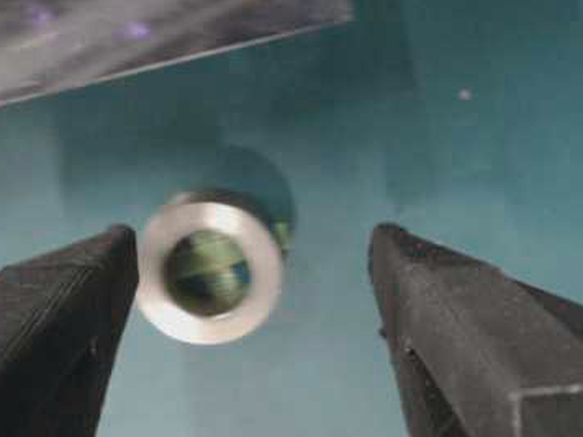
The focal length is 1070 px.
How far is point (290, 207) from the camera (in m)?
0.182
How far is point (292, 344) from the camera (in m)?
0.188
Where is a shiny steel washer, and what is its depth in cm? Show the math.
Position in the image: (215, 211)
Opposite edges: (210, 193), (210, 344)
Apparent span = 344 - 193 = 151 px
Real span ~ 2.7 cm
Distance = focal length * real span / apparent span = 1070 * 2.7 / 151 = 19.1 cm
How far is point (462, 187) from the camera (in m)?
0.180
